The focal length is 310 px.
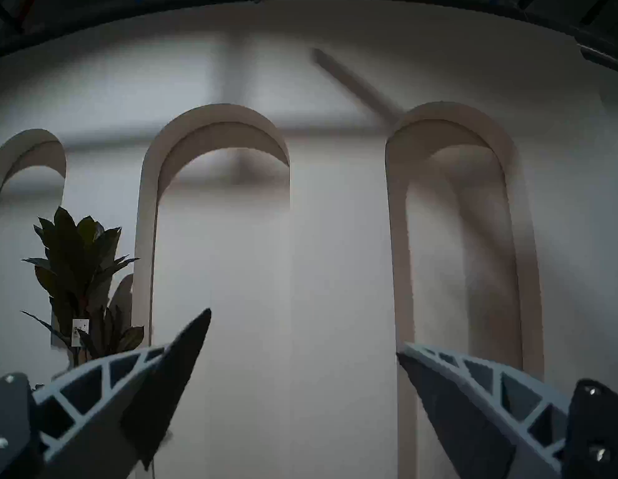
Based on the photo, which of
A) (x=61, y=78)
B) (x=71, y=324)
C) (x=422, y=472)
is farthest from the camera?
(x=61, y=78)

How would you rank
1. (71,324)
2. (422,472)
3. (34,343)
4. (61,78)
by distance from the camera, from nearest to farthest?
(71,324) → (422,472) → (34,343) → (61,78)

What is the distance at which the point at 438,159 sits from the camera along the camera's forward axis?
1.795 m

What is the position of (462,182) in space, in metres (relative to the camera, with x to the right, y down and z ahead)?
(0.906, -0.343, 1.766)

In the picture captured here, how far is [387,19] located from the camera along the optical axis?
1.792 meters

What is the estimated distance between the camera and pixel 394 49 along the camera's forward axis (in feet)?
5.714

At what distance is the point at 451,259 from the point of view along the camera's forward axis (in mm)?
1668

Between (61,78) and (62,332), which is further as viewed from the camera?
(61,78)

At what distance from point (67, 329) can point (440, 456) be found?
196.5 cm

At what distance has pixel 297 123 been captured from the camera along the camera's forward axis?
1625 mm

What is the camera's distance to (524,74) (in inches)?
68.20

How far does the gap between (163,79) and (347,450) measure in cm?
221.1

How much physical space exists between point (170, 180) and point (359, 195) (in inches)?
43.64

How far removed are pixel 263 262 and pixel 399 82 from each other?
4.159 ft

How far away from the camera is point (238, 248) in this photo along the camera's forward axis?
66.05 inches

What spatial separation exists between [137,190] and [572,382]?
2514mm

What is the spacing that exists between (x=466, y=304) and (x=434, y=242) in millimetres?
384

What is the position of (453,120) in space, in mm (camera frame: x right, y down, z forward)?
(871, -724, 1796)

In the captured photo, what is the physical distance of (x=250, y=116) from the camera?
1.714 meters

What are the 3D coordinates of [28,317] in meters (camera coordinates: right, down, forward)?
(-1.722, 0.457, 1.557)

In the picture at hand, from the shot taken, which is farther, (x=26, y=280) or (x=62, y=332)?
(x=26, y=280)

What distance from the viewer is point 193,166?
1777mm
